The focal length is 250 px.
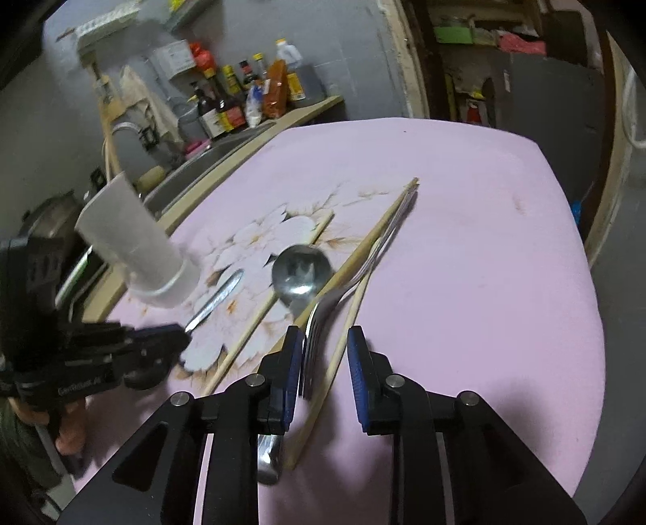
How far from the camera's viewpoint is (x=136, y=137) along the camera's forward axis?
60.1cm

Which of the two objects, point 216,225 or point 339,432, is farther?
point 216,225

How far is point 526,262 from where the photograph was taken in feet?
0.392

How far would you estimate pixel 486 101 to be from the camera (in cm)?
101.4

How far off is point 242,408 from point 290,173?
0.290m

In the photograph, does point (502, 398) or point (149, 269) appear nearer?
point (502, 398)

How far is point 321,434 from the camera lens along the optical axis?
105 mm

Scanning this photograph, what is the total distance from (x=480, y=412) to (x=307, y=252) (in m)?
0.137

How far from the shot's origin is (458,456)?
0.047 metres

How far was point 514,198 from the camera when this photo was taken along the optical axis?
0.156m

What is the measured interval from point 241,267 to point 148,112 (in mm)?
828

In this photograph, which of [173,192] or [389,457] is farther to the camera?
[173,192]

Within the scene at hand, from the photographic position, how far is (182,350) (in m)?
0.162

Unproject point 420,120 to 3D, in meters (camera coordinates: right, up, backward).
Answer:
(0.146, 0.217, -0.295)

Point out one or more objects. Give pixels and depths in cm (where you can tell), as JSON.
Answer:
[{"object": "fork", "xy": [318, 323], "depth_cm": 14.1}, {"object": "pink table", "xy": [464, 263], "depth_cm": 13.9}, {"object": "chopstick", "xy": [343, 343]}]

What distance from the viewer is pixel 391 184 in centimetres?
21.9

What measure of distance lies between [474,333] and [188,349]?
0.626 feet

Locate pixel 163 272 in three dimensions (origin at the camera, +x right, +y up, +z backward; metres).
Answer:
(-0.144, -0.003, -0.196)
